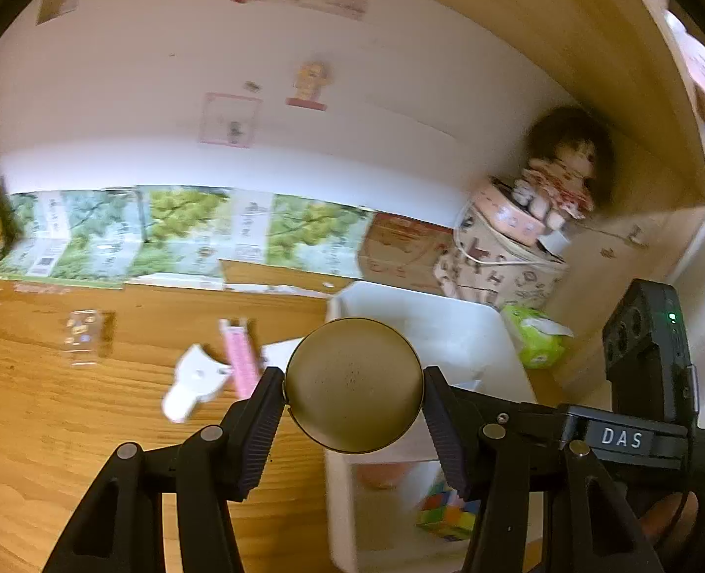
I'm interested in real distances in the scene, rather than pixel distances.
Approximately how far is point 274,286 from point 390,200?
0.220 m

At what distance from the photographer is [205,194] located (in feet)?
1.257

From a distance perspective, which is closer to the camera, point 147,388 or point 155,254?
point 147,388

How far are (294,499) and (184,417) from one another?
133 millimetres

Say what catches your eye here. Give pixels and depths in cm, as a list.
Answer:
- printed storage box (496, 267): 42.1 cm

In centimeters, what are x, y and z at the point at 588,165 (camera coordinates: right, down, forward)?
(37.1, -19.3, 34.0)

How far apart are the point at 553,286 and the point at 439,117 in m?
0.354

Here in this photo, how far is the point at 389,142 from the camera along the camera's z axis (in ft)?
1.280

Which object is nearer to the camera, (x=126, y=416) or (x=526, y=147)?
(x=126, y=416)

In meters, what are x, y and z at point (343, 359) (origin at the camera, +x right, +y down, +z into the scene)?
(-0.003, 0.026, 0.106)

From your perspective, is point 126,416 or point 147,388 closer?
point 126,416

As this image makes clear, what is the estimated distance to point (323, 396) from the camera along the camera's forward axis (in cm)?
10.2

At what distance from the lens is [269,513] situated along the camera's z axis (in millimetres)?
213

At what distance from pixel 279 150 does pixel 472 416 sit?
0.386 meters

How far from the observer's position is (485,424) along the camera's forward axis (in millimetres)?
74

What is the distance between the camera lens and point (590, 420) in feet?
0.252

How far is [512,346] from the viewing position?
0.356 metres

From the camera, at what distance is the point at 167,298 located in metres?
0.347
